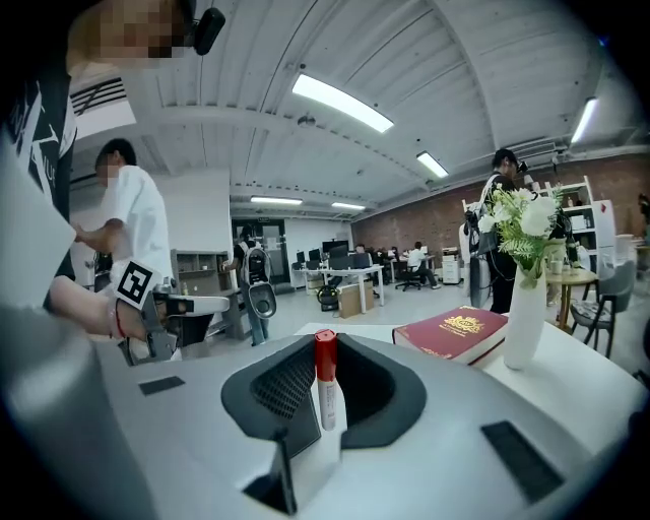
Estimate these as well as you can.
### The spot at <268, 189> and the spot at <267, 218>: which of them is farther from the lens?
spot at <267, 218>

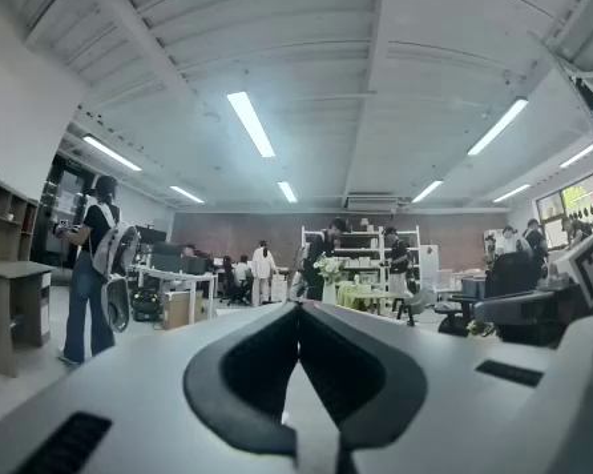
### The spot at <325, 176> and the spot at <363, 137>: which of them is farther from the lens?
spot at <325, 176>

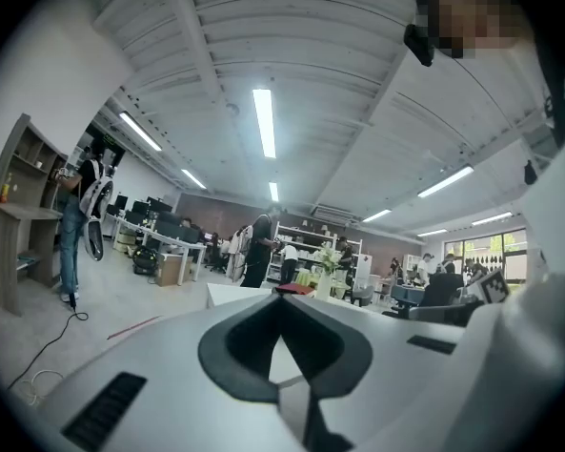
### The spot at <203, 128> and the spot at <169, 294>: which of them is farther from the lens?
spot at <203, 128>

